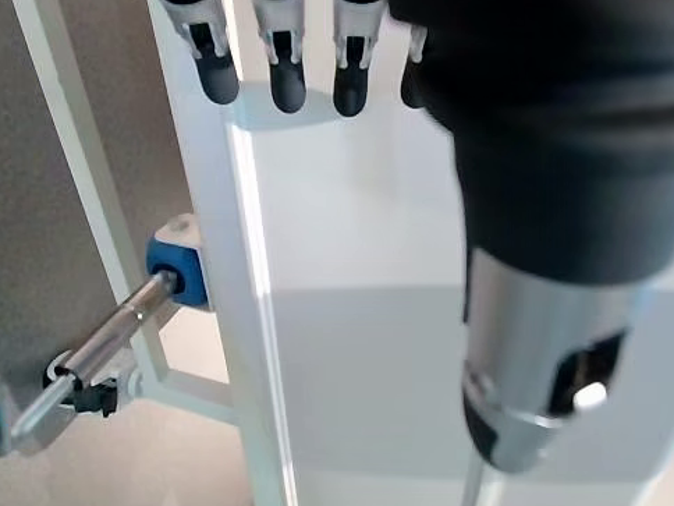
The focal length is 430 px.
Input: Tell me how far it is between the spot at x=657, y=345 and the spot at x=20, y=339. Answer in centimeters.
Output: Looks like 63.5 cm.
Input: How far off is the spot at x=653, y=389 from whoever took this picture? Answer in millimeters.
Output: It's roughly 175 mm from the lens.
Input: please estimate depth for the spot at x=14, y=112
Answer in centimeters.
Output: Roughly 49.3 cm from the viewpoint.
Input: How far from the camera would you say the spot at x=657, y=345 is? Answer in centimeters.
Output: The spot at x=657, y=345 sits about 16.6 cm away.
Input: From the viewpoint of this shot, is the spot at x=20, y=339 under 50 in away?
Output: yes
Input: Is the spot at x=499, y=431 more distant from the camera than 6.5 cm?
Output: yes
